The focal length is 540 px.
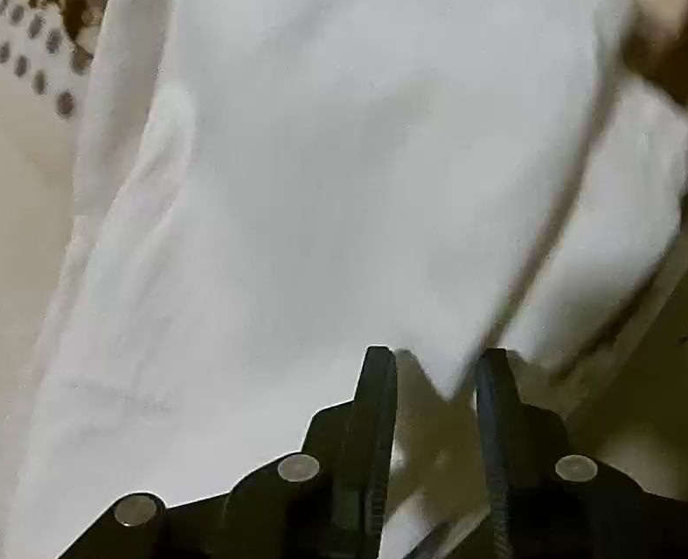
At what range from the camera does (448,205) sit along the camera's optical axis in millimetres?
113

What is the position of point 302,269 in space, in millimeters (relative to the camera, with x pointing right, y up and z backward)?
(-11, 2, -138)

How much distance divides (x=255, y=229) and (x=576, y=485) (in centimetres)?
10.4

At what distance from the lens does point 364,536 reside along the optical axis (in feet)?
0.228

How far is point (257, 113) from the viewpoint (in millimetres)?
138

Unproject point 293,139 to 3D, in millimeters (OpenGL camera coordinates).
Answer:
(-13, 35, -132)

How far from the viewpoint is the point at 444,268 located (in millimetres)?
115

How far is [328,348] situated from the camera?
0.135 meters

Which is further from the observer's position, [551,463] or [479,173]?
[479,173]

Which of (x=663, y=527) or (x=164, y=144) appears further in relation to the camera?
(x=164, y=144)

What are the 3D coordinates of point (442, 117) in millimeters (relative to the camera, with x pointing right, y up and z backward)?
(21, 35, -112)

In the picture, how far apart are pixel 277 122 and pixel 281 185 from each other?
1.6 cm

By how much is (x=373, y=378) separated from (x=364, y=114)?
0.059 metres

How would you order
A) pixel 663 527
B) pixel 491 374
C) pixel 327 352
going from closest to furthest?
1. pixel 663 527
2. pixel 491 374
3. pixel 327 352

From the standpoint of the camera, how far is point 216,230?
15.1 cm

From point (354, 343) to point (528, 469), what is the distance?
6.3 cm

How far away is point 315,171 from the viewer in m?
0.130

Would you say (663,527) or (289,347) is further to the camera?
(289,347)

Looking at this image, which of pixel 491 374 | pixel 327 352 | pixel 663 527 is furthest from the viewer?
pixel 327 352

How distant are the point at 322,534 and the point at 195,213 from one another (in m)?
0.108

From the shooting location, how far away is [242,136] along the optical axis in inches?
5.59

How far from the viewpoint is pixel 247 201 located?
14.4 centimetres
